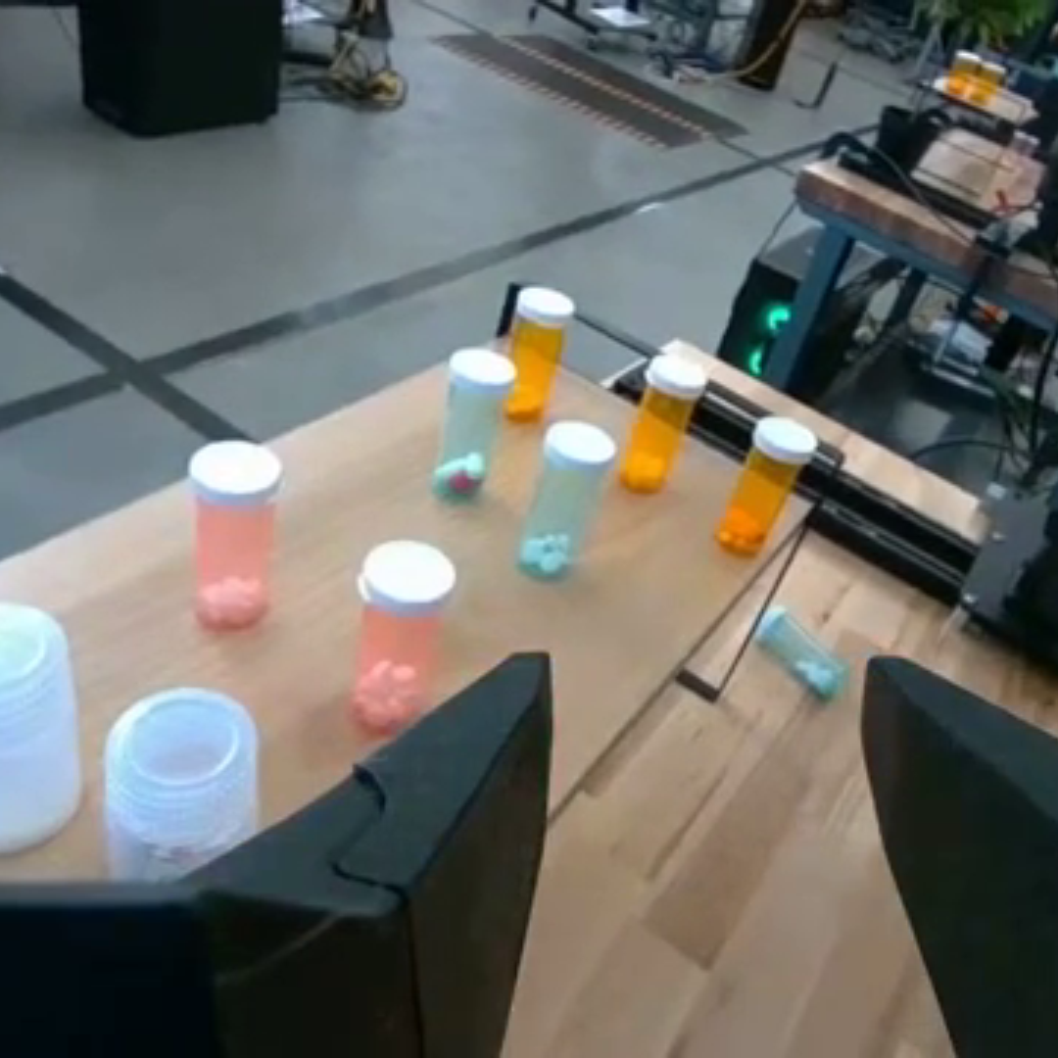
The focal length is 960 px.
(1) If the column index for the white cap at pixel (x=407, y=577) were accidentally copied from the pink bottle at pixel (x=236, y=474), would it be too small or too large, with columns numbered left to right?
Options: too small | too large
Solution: too small
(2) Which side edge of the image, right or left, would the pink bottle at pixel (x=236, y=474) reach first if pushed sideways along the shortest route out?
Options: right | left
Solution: left
